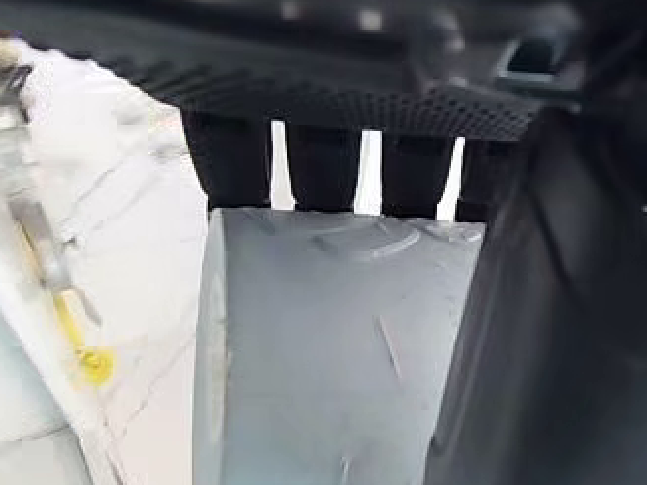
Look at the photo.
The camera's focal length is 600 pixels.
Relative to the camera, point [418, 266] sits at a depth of 11.2 cm.
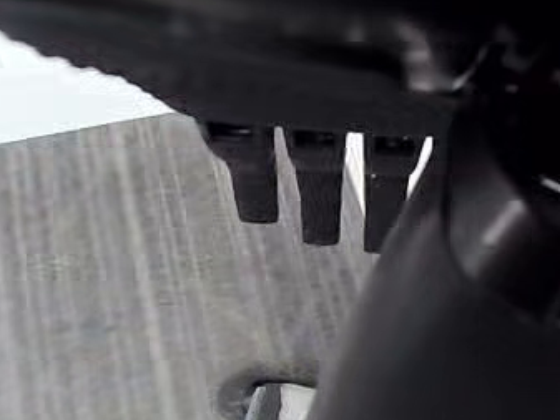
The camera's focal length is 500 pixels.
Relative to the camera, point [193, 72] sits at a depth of 6.8 cm.
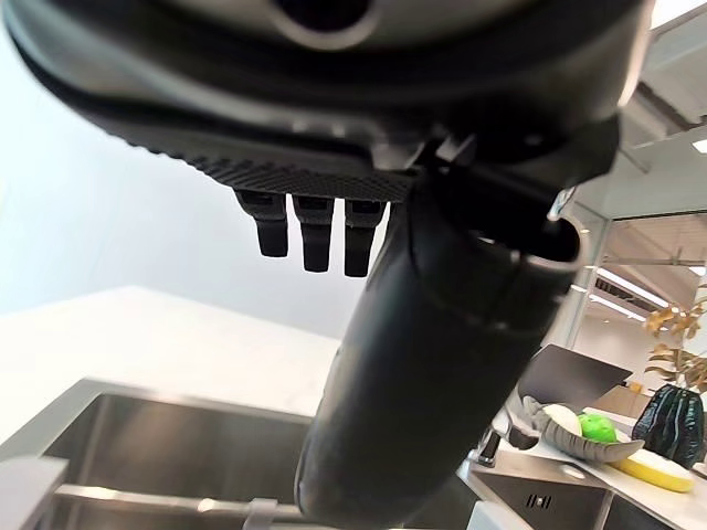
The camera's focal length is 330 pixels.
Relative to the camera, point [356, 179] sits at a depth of 7.2 cm.
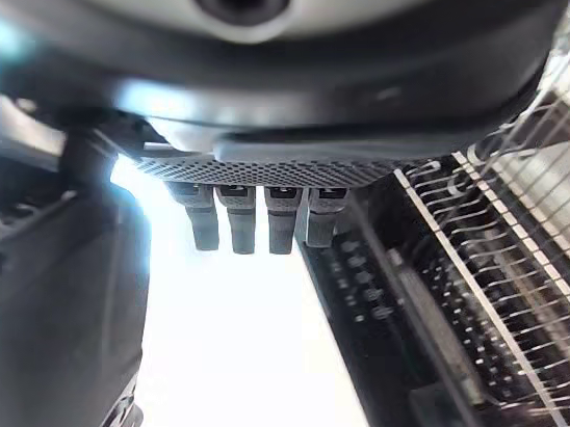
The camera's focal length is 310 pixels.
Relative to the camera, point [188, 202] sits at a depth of 13.4 cm.
